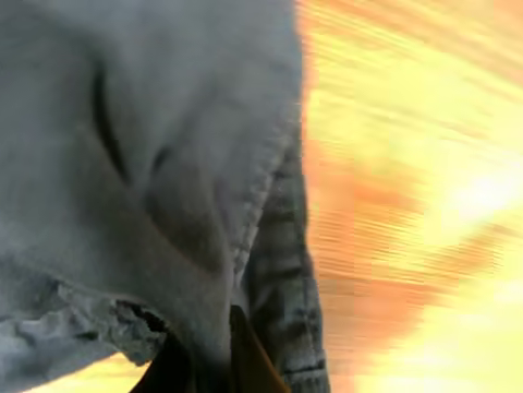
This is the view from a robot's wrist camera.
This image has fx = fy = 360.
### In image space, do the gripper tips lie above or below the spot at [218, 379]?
Above

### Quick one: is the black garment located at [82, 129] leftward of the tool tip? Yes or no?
Yes

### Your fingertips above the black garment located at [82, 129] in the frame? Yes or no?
No

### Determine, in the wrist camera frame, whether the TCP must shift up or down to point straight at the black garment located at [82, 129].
Up

